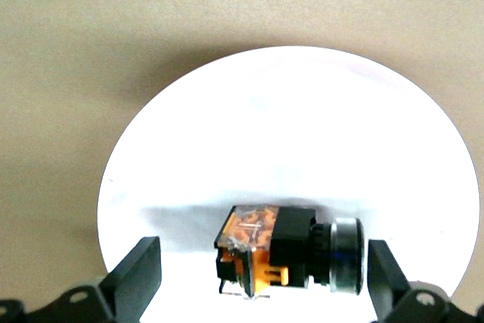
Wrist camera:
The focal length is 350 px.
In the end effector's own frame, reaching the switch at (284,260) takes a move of one centimetre right, zero centimetres down and one centimetre back.
